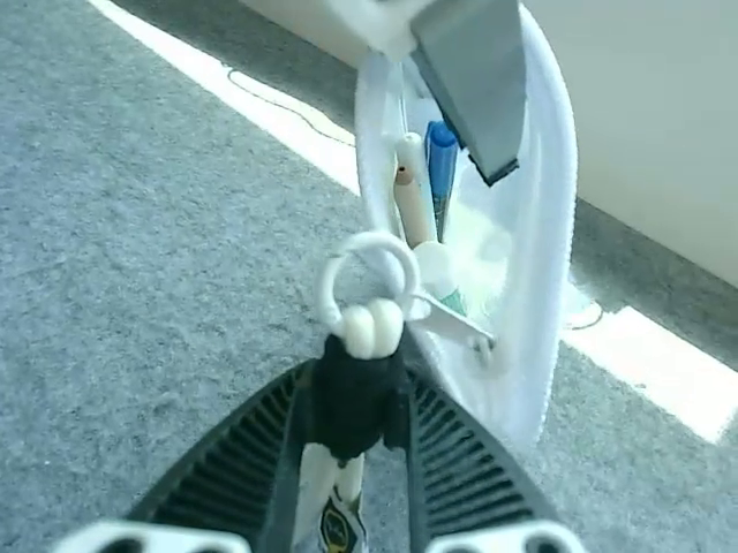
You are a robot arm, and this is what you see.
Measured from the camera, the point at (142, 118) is 426 mm away.
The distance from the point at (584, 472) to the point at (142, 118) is 413 mm.
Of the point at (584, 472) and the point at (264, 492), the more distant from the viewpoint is the point at (584, 472).
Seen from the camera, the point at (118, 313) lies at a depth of 294 mm.
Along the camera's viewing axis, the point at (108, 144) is 394 mm out.
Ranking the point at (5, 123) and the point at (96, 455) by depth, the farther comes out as the point at (5, 123).
